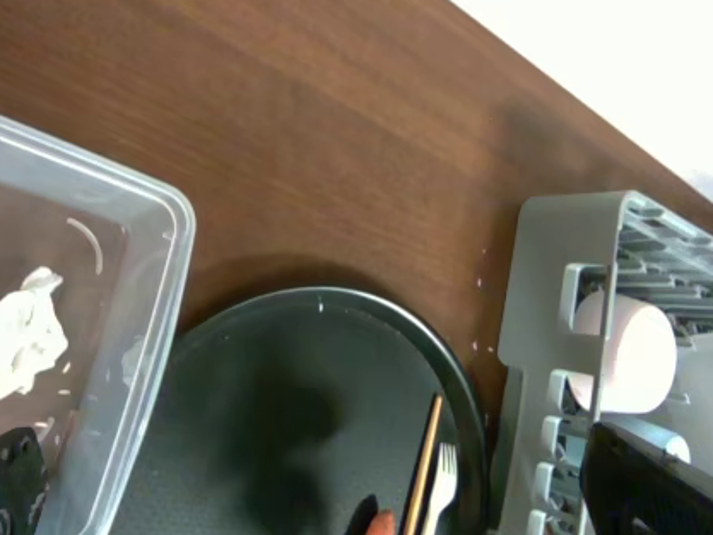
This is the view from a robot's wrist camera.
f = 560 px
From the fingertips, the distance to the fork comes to 432 millimetres.
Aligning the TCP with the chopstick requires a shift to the right.
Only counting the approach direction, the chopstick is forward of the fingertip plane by 309 millimetres.
